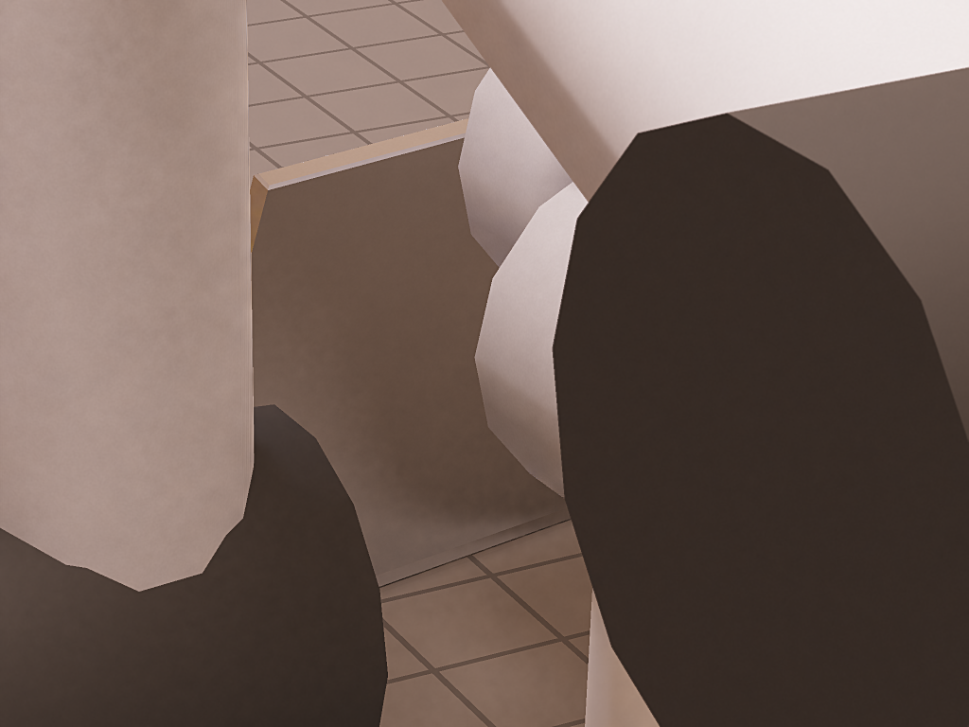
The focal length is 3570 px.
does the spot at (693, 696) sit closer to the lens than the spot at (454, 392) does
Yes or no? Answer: Yes.
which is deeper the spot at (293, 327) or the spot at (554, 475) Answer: The spot at (293, 327).
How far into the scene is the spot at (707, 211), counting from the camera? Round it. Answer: 51 centimeters.
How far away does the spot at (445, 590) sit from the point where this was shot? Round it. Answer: 131 centimeters.
